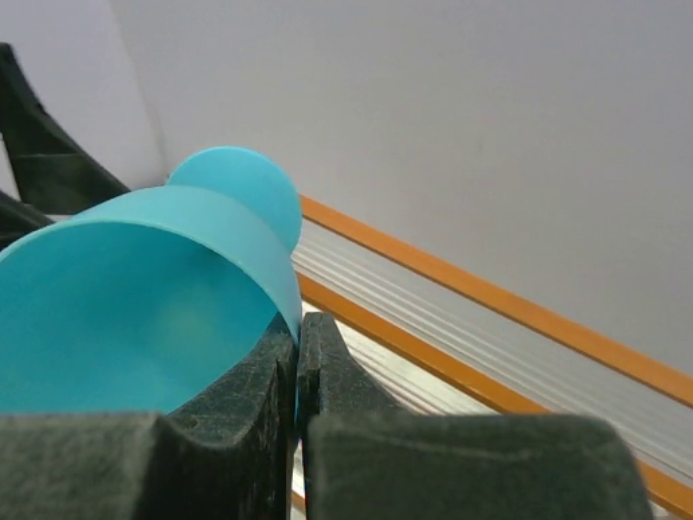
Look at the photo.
Question: hey which is further back, the point at x=464, y=192 or the point at x=149, y=316
Answer: the point at x=464, y=192

Question: What's the depth to the point at x=394, y=172? Round it.
Answer: 66cm

Question: Camera-to-point at x=355, y=148 range? Round it.
Answer: 68cm

Question: Find the real distance, not the image one, between the point at x=464, y=192 and the point at x=355, y=148. Round it.
Answer: 16cm

Question: What's the range from the camera to the point at x=496, y=192? Round it.
Answer: 57cm

Question: Estimate the distance between the camera and the point at x=302, y=366. Round it.
Answer: 10cm

